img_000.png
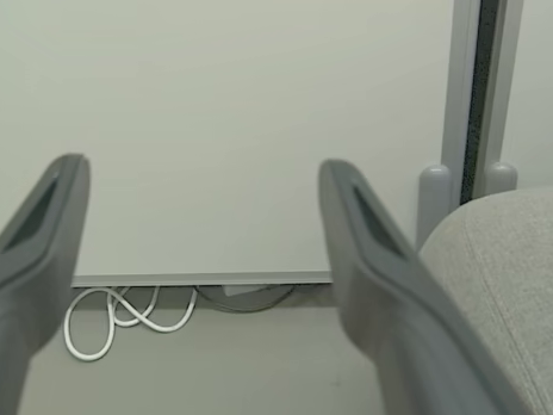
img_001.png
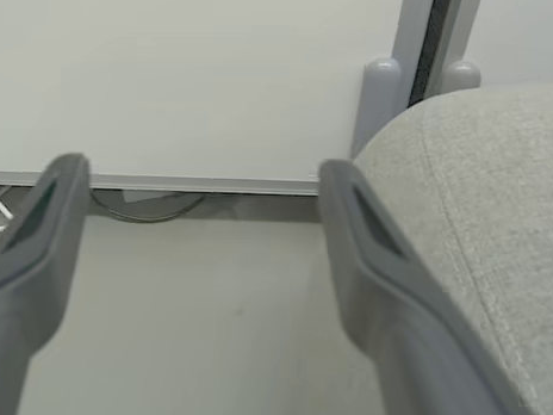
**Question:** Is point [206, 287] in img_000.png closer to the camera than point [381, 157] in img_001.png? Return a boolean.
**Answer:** false

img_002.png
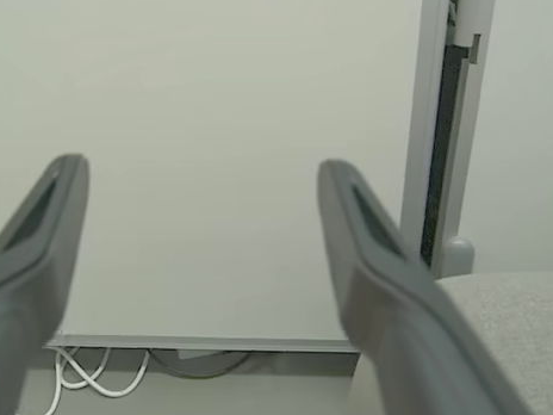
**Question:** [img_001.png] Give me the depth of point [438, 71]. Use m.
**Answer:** 0.632 m

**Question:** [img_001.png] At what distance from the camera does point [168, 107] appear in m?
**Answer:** 0.631 m

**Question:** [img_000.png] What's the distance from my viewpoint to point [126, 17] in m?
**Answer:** 0.675 m

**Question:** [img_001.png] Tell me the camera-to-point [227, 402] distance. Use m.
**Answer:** 0.569 m

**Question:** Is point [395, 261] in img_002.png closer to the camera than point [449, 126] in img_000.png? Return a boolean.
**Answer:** true

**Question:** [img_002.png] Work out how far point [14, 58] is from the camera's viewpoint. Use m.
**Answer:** 0.658 m

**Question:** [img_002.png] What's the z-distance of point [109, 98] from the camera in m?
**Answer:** 0.685 m

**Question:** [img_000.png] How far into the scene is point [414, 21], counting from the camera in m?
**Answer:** 0.691 m

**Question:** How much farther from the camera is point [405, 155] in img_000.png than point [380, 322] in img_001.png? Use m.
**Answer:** 0.696 m

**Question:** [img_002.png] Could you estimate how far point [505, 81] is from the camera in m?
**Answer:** 0.703 m

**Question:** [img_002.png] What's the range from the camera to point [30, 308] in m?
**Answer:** 0.079 m

